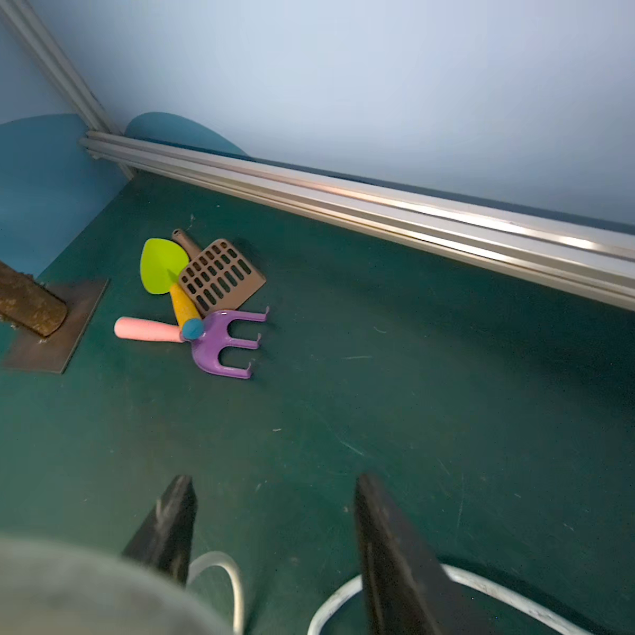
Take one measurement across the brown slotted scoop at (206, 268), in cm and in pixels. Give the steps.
True size ~ 8.2 cm
Edge pixels: (184, 290), (231, 244)
Apparent size = sqrt((231 - 184)**2 + (290 - 244)**2) = 66 px
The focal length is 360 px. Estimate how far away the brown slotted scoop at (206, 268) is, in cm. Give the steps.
Depth = focal length * true size / apparent size = 360 * 8.2 / 66 = 44.7 cm
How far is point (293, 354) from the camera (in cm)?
36.6
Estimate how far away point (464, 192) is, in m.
0.314
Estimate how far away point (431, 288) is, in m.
0.350
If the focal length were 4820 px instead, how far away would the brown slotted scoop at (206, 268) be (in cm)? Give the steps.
Depth = focal length * true size / apparent size = 4820 * 8.2 / 66 = 598.8 cm
